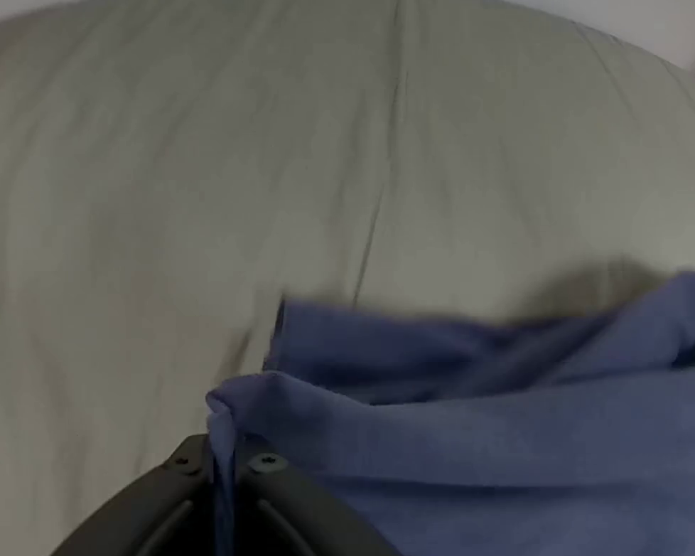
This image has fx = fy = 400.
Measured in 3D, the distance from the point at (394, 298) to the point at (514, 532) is 12.4 centimeters.
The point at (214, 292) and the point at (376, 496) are 11.7 centimeters apart.
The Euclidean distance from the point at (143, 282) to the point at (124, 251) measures 2.4 centimeters.
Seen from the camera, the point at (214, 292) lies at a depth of 18.3 centimeters.
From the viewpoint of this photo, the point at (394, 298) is 19.7 centimeters away.
